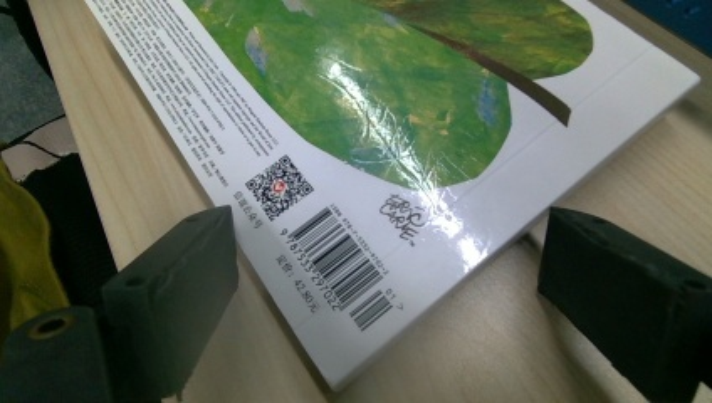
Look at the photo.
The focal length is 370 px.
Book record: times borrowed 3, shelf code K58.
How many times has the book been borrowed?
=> 3 times
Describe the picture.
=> A glossy white book with green leaf-like artwork, a barcode and a QR code lies on a pale wooden surface between two dark gripper fingers.
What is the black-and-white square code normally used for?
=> Scanning with a phone
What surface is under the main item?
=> It is on a light wood-grain table.
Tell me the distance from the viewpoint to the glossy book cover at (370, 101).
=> 0.115 m
